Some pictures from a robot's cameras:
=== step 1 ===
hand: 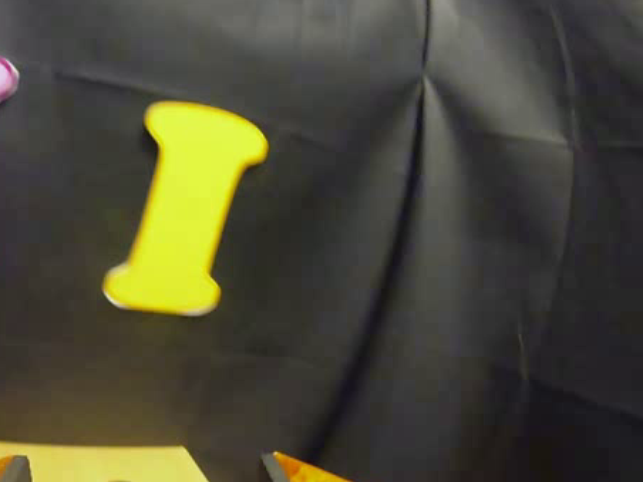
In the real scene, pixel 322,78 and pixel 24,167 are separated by 44.5 cm, point to point.
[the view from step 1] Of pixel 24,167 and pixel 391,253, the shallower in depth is pixel 24,167.
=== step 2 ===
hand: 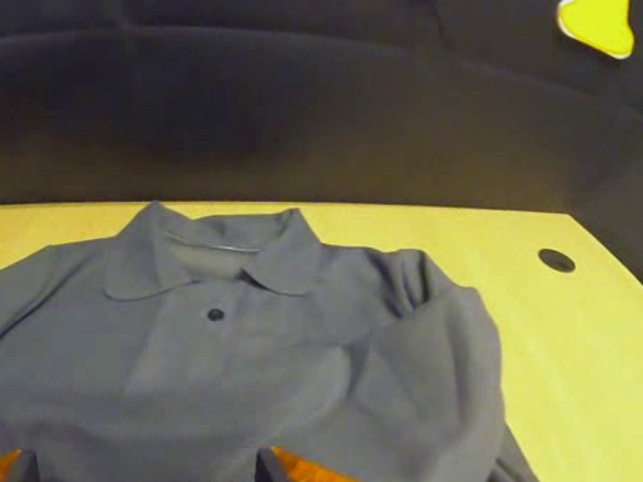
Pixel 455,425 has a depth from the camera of 27.5 cm.
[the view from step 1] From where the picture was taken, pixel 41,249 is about 46.7 cm away.
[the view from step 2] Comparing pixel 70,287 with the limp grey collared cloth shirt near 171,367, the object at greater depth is pixel 70,287.
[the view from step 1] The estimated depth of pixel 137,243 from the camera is 53.7 cm.
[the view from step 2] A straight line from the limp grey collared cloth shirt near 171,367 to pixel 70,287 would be 15.1 cm long.
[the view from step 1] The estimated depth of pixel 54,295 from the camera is 49.1 cm.
